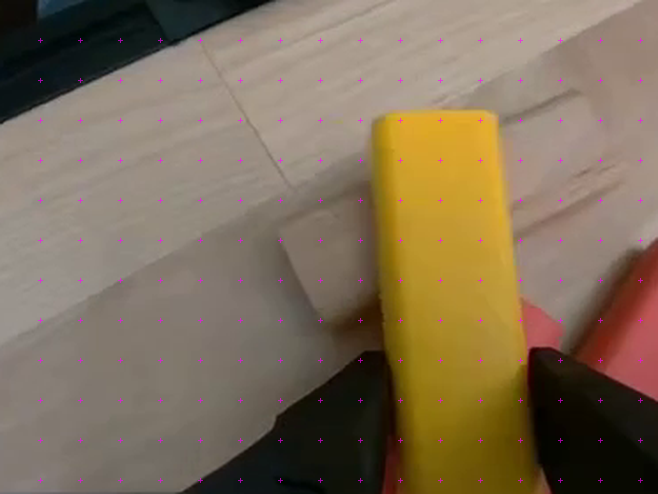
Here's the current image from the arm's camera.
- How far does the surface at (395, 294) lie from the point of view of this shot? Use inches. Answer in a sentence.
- I'd estimate 4 inches.
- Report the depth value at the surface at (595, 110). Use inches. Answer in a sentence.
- That's 5 inches.
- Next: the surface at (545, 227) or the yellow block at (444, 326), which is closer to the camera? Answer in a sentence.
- The yellow block at (444, 326) is nearer.
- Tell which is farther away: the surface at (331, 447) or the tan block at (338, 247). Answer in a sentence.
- The tan block at (338, 247) is farther.
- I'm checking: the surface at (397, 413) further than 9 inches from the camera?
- No
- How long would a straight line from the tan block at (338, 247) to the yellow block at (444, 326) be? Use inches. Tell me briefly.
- roughly 1 inch
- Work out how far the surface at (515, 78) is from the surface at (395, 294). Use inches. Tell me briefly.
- Around 3 inches.
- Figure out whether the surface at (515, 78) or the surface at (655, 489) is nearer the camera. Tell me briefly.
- Closer: the surface at (655, 489)
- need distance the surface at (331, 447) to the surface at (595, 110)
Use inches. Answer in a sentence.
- I'd say 4 inches.
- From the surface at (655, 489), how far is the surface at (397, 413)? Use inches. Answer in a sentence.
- My estimate is 2 inches.
